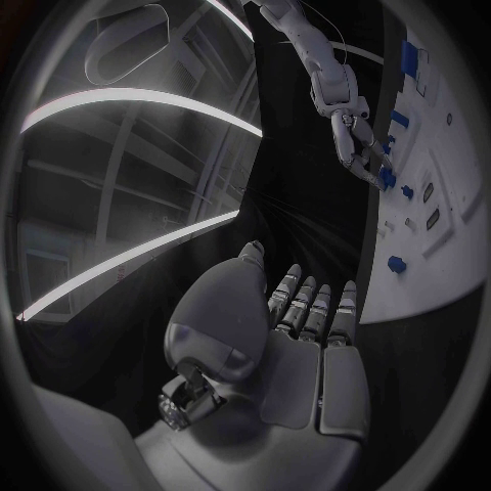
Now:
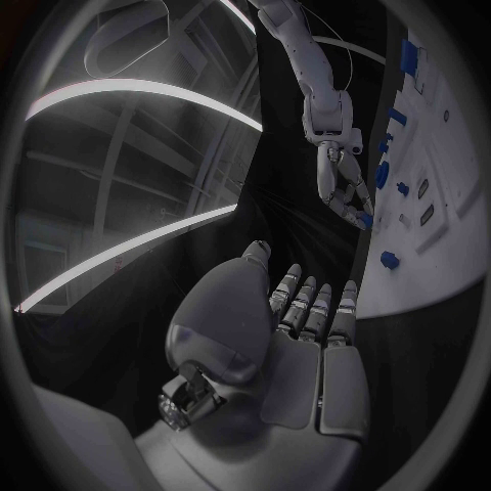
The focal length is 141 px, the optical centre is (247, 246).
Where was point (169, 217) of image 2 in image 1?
[171, 225]
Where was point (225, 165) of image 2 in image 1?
[226, 171]
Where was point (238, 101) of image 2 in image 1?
[237, 108]
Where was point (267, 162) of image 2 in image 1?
[268, 167]
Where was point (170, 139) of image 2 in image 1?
[171, 147]
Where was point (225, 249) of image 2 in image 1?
[228, 255]
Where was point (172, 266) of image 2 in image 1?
[175, 274]
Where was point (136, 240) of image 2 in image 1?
[139, 249]
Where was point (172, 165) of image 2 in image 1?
[173, 173]
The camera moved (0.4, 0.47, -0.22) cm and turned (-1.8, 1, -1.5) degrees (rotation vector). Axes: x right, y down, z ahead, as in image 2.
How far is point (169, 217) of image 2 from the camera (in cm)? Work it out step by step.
Same point in image 1: (171, 225)
Lens distortion: too large to triangulate
Depth by eye ≈ 237.3 cm
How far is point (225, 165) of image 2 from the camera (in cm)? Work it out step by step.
Same point in image 1: (226, 171)
Lens distortion: too large to triangulate
Depth by eye ≈ 295.8 cm
